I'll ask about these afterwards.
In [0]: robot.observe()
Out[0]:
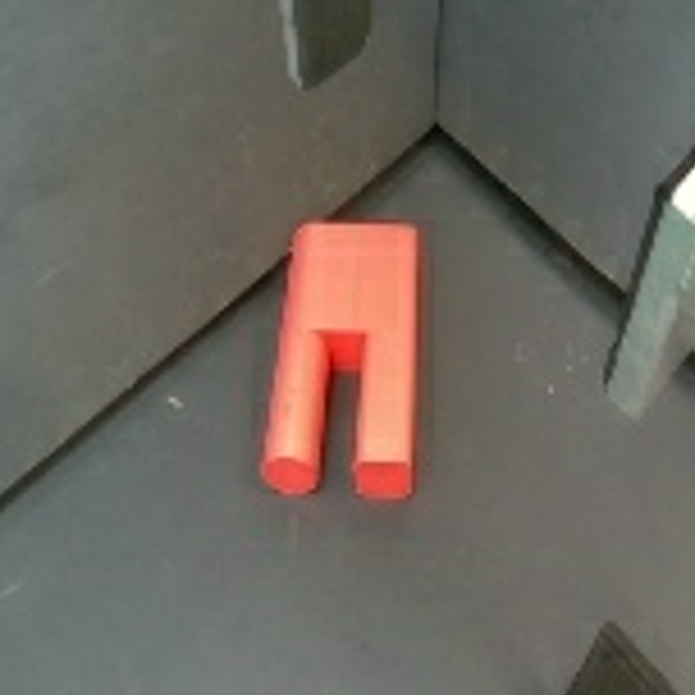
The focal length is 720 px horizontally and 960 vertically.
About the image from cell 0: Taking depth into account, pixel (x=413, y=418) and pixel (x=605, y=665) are 0.109 m apart.
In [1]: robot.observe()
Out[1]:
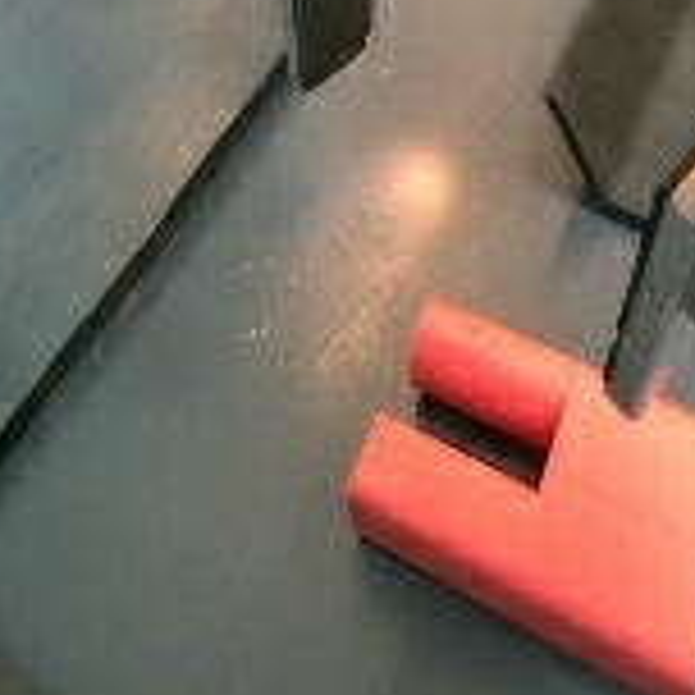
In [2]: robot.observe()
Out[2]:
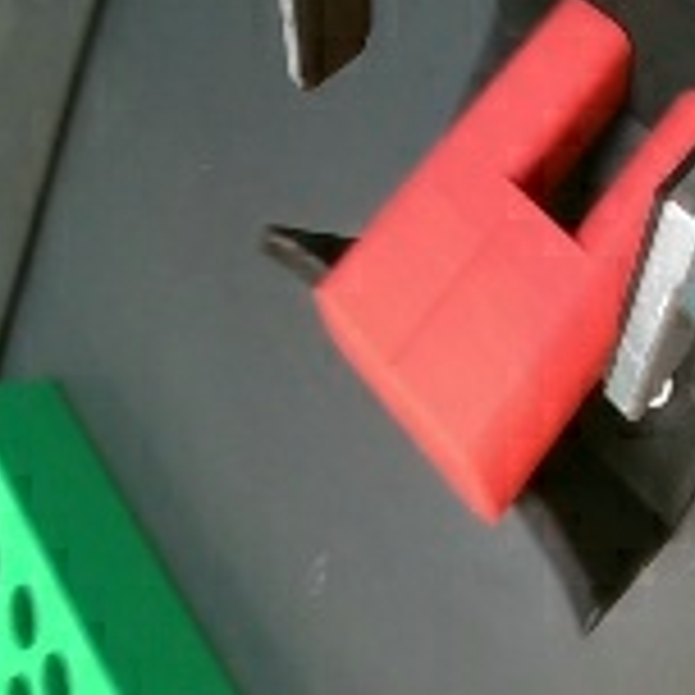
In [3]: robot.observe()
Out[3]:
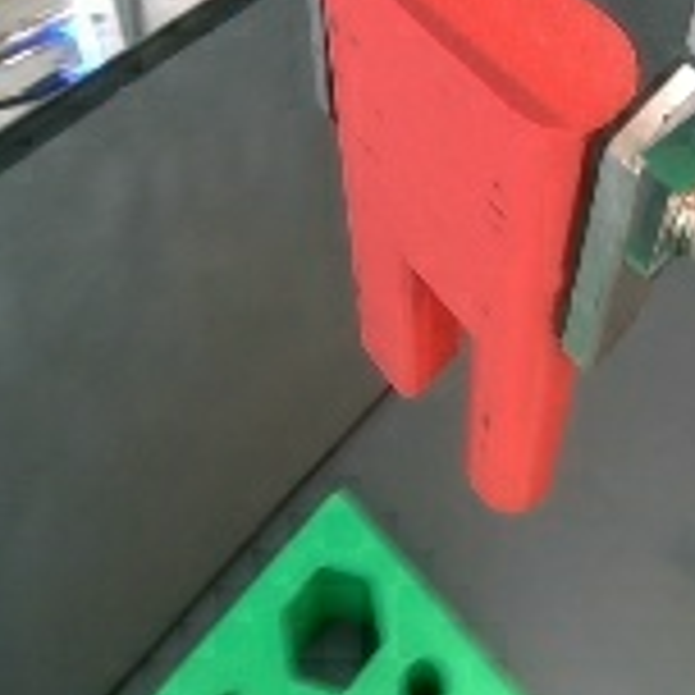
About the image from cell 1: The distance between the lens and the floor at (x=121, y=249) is 0.272 m.
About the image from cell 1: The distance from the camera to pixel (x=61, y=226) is 0.263 m.
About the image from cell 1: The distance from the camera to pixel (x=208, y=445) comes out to 0.244 m.
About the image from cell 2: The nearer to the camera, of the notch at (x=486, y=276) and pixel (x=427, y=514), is the notch at (x=486, y=276).
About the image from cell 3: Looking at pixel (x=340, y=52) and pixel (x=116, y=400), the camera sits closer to pixel (x=340, y=52).
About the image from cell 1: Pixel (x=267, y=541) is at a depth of 0.226 m.
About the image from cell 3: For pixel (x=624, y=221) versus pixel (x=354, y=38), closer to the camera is pixel (x=624, y=221).
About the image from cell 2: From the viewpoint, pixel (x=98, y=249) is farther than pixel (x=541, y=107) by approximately 0.196 m.
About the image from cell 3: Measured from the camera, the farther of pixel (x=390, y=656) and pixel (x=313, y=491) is pixel (x=313, y=491).
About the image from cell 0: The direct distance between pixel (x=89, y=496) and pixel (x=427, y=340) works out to 0.161 m.
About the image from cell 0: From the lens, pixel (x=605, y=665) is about 0.240 m away.
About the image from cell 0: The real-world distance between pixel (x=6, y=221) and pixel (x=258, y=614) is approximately 0.162 m.
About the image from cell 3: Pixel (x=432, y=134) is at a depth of 0.133 m.
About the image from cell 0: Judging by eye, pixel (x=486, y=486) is 0.309 m from the camera.
